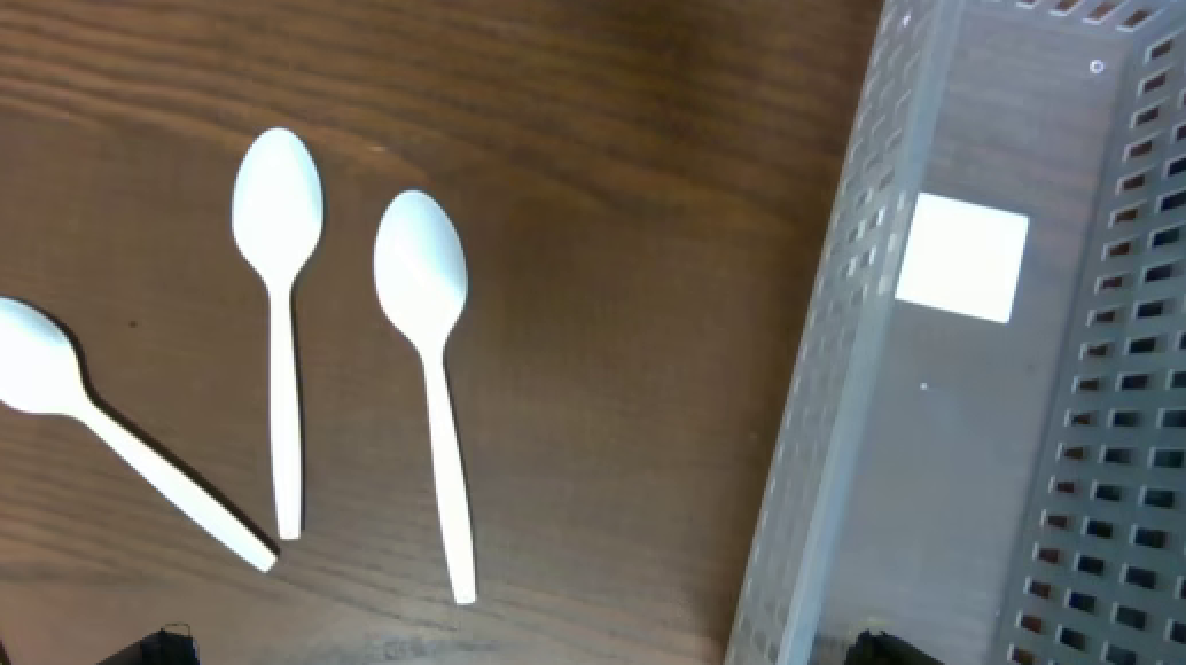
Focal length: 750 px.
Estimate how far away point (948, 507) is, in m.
0.300
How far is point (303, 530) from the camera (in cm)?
30.3
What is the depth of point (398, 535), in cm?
30.2
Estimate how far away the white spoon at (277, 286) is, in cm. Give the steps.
Real span ≈ 15.8 cm
Edges: (277, 129), (277, 514)
Apparent span = 514 - 129 = 385 px
Distance = focal length · real span / apparent span = 750 · 15.8 / 385 = 30.8 cm
